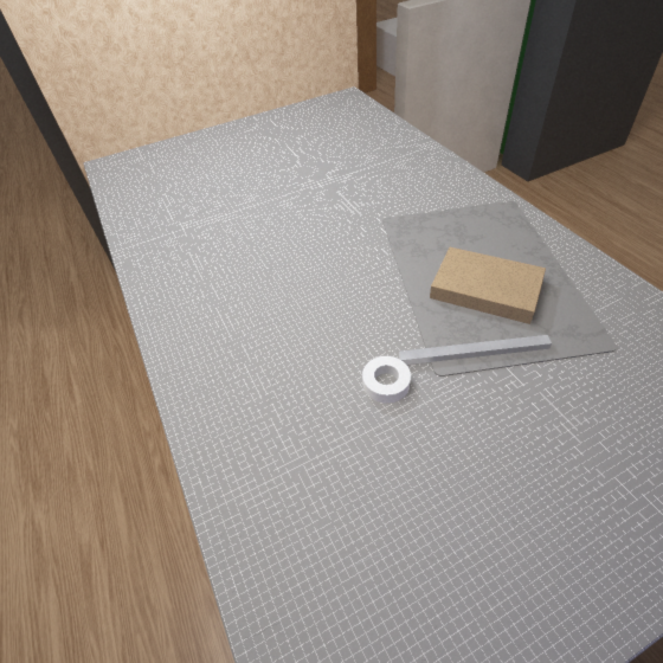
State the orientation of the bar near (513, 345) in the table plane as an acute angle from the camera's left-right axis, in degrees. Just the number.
5

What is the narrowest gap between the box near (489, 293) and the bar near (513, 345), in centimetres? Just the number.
3.0

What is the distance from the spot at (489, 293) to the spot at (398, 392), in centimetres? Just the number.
21.2

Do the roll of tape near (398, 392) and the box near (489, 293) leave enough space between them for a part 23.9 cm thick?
No.

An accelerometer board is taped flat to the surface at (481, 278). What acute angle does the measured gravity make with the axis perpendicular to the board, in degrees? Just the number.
0

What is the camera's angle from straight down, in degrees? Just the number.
42

